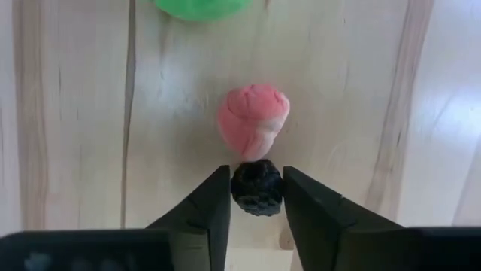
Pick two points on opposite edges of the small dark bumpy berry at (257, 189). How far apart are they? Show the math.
Actual size ≈ 2.3 cm
Edges: (257, 161), (257, 215)
Apparent size = 215 - 161 = 54 px
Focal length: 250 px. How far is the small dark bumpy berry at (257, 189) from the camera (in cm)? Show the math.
Depth = focal length × actual size / apparent size = 250 × 2.3 / 54 = 10.6 cm
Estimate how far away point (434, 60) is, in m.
0.11
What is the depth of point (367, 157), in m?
0.12
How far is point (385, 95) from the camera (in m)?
0.11
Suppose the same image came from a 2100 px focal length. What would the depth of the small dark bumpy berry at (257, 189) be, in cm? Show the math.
Depth = focal length × actual size / apparent size = 2100 × 2.3 / 54 = 89.4 cm
